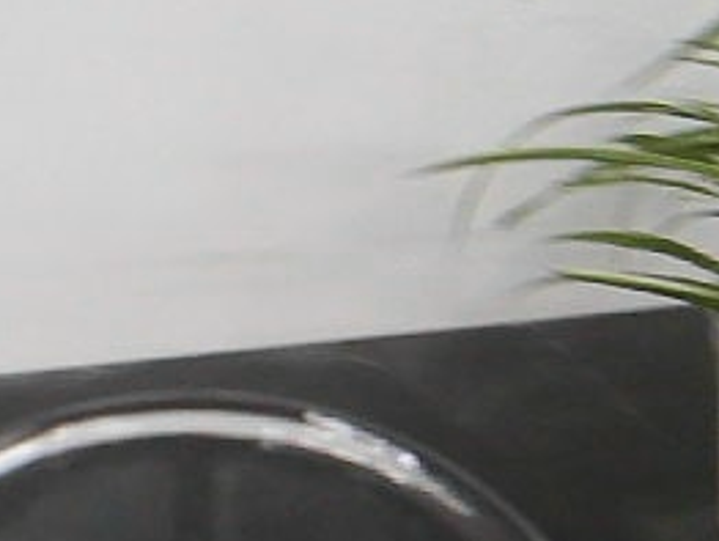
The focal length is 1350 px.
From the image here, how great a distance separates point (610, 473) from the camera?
0.821 metres

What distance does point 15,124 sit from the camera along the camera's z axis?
0.842m

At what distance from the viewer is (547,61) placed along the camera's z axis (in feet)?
3.131

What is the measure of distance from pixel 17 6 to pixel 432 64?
0.910ft

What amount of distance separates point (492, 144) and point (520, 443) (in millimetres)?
214

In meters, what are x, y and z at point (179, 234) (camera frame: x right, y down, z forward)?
(-0.121, -0.024, 0.912)

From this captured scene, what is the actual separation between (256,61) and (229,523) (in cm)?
77.6

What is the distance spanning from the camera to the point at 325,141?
922mm

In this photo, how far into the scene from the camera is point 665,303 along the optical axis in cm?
106.5

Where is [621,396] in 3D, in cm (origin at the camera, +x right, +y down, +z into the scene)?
(17.0, 8.4, 91.7)

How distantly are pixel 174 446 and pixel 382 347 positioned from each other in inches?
33.92

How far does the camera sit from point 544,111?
97.0cm

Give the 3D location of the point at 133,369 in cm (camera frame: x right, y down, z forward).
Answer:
(-15.3, 6.7, 90.8)

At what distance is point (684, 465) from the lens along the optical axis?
0.833 meters

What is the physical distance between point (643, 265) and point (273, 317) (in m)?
0.272

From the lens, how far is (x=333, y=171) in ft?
3.059

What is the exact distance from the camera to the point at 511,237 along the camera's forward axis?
39.55 inches
